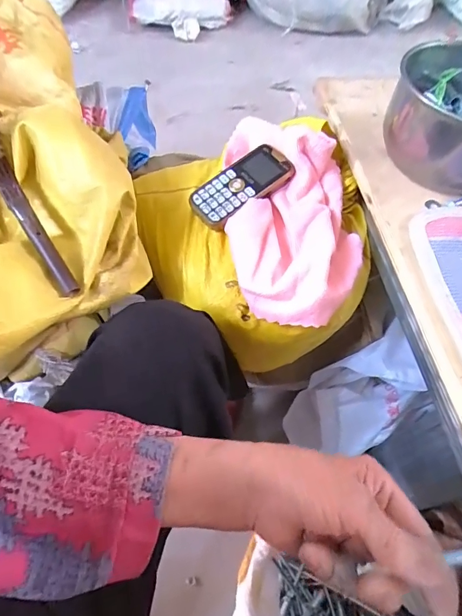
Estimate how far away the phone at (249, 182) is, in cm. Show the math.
Edge pixels: (198, 217), (284, 155)
Actual span across the line of sight ≈ 12.8 cm
Apparent span = √((284 - 198)² + (217 - 155)²) = 106 px
Focal length ≈ 400 px
Depth = focal length · actual span / apparent span = 400 · 12.8 / 106 = 48.3 cm
